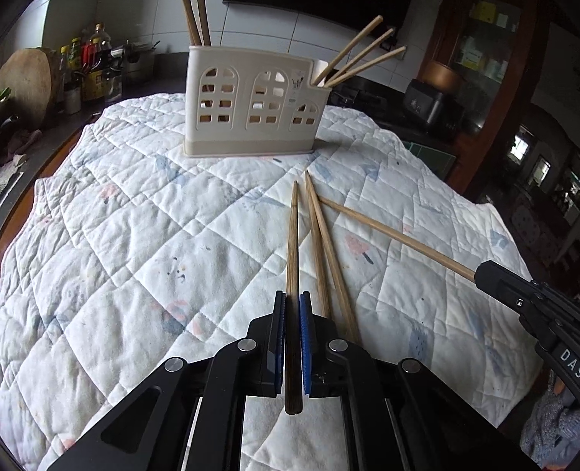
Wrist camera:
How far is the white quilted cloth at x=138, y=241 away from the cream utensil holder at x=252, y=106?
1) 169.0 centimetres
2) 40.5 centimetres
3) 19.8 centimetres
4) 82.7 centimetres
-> 3) 19.8 centimetres
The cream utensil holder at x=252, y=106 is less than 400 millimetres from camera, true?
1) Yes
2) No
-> 1) Yes
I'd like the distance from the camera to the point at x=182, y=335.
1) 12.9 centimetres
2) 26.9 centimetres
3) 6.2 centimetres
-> 1) 12.9 centimetres
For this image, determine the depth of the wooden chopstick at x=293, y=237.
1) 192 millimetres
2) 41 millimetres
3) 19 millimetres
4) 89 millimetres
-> 1) 192 millimetres
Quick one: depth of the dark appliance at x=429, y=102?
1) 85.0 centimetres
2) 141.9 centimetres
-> 1) 85.0 centimetres
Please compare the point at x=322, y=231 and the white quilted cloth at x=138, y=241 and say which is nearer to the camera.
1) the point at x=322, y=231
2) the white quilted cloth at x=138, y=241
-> 2) the white quilted cloth at x=138, y=241
